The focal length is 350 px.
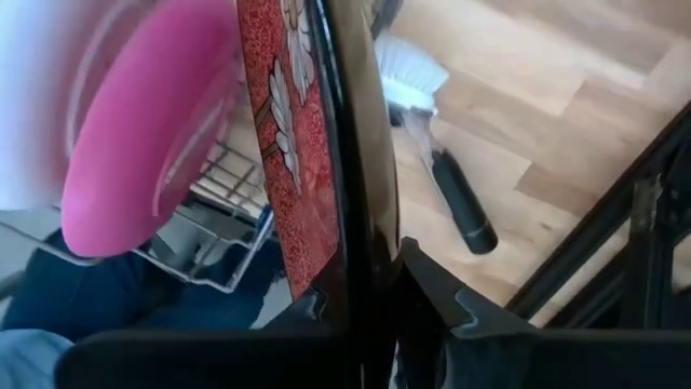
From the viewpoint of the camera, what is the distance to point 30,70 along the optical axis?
156 millimetres

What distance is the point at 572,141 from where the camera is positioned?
0.320m

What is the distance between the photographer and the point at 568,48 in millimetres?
287

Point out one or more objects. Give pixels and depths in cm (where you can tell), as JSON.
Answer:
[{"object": "pink plate", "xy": [140, 141]}, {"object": "dish brush", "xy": [437, 162], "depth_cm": 33.5}]

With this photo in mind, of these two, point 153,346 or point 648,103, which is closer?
point 153,346

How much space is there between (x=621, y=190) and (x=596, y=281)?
105 millimetres

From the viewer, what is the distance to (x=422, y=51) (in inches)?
11.97

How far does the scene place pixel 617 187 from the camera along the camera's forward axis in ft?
1.078

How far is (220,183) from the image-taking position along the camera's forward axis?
406 millimetres

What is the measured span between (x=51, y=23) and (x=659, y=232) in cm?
43.8

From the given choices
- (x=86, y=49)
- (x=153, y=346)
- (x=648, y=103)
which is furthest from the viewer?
(x=648, y=103)

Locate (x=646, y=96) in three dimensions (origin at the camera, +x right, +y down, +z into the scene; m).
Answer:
(0.255, -0.082, 0.293)

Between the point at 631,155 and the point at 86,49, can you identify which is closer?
the point at 86,49

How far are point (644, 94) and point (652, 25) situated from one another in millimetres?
54

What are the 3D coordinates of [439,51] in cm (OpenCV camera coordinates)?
(8.3, -12.4, 30.3)

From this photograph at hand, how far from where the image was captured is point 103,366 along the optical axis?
0.035 metres

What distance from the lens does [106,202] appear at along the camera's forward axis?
0.594ft

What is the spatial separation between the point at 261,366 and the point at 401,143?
0.323 meters
